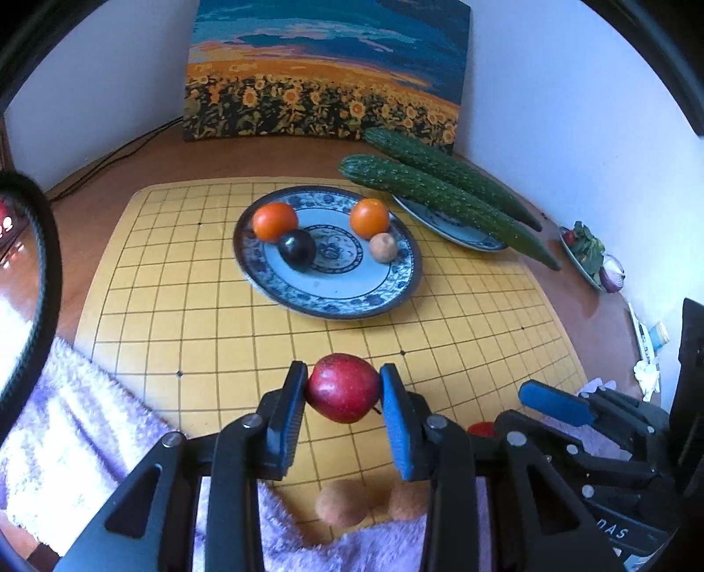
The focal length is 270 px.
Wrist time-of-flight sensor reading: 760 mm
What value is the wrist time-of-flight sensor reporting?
760 mm
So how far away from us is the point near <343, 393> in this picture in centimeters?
10.1 centimeters.
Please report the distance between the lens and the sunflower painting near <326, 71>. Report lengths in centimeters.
30.4 centimeters.
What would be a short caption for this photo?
Robot gripper holding a red fruit
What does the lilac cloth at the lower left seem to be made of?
It seems to be made of soft, fluffy fabric.
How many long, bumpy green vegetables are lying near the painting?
Two
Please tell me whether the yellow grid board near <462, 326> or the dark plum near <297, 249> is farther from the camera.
The yellow grid board.
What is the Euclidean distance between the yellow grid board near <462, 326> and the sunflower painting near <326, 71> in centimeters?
40.6 centimeters.
